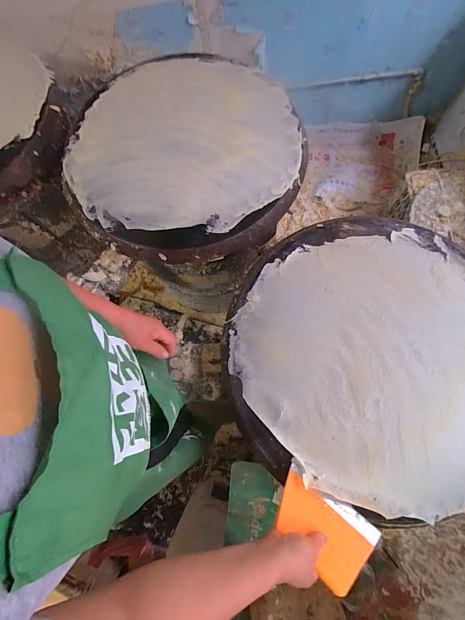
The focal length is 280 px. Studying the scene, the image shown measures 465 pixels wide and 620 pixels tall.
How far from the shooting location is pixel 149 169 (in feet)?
2.427

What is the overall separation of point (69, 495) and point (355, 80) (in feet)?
5.893

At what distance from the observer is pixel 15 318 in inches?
8.60

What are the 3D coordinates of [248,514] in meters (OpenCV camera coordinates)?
(0.043, 0.546, 0.741)

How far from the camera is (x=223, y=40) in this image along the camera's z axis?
1164mm

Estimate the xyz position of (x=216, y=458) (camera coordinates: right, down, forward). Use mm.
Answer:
(-67, 668, 1259)

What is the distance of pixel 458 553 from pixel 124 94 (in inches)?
55.79

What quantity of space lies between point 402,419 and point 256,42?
1454 millimetres

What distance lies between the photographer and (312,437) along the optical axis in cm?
54.5

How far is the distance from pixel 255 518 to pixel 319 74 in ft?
5.755

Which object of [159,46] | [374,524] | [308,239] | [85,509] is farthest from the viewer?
[159,46]

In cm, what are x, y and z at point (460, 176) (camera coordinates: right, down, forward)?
(95.6, -55.6, 117.9)

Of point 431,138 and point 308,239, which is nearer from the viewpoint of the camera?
point 308,239

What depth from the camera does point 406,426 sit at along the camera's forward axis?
0.544 m

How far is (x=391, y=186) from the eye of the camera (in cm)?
152.4

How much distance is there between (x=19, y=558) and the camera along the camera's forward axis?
0.163 meters

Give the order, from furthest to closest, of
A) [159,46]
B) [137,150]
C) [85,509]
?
1. [159,46]
2. [137,150]
3. [85,509]

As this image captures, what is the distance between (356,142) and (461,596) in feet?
6.435

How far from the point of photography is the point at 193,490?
121.8cm

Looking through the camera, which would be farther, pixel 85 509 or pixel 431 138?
pixel 431 138

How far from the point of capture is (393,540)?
0.670 metres

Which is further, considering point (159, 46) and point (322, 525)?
point (159, 46)

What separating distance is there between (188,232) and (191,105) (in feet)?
1.302
